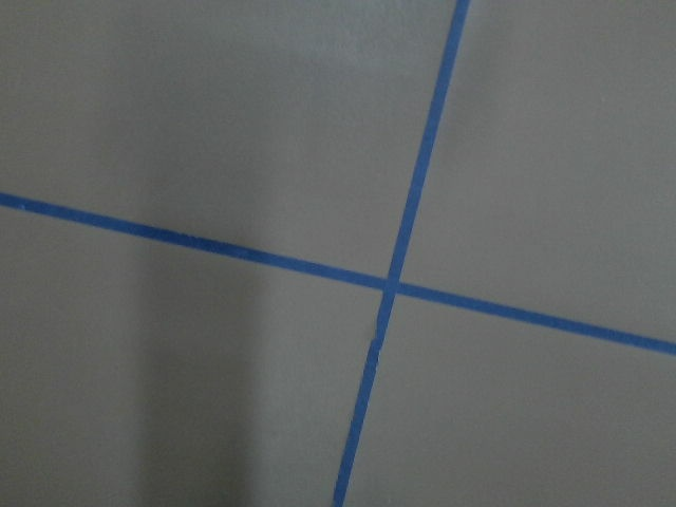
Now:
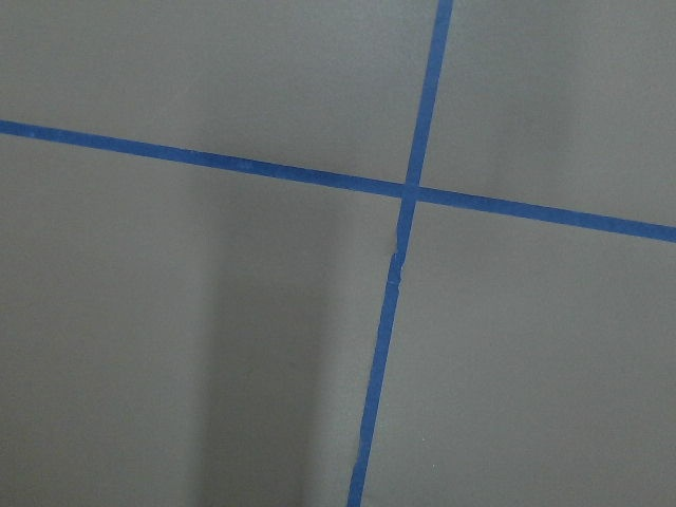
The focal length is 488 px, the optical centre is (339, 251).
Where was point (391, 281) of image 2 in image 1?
[369, 363]
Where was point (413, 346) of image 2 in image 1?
[385, 421]
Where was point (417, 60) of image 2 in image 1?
[404, 170]
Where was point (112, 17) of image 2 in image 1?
[116, 99]
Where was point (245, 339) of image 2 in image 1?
[231, 411]
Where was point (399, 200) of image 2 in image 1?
[381, 291]
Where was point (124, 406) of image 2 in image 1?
[107, 471]
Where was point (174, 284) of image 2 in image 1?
[165, 358]
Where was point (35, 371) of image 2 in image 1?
[15, 437]
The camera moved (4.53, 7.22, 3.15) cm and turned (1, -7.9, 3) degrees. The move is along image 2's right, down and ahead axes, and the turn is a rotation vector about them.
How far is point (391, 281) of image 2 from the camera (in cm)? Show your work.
Match in image 1: (369, 363)
Lens distortion: small
Without the rotation = (369, 363) rotated by (-1, 7.9, -3) degrees = (444, 371)
Parallax in y = 371 - 281 = 90 px
Pixels from centre = 371 - 251 = 120 px
Depth = (focal length · move down - pixels from centre · move ahead) / parallax = (488 · 7.22 - 120 · 3.15) / 90 = (3523.36 - 378) / 90 = 3145.36 / 90 = 34.9 cm
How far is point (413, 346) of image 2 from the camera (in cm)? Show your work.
Match in image 1: (385, 421)
Lens distortion: small
Without the rotation = (385, 421) rotated by (-1, 7.9, -3) degrees = (464, 430)
Parallax in y = 430 - 346 = 84 px
Pixels from centre = 430 - 251 = 179 px
Depth = (focal length · move down - pixels from centre · move ahead) / parallax = (488 · 7.22 - 179 · 3.15) / 84 = (3523.36 - 563.85) / 84 = 2959.51 / 84 = 35.2 cm
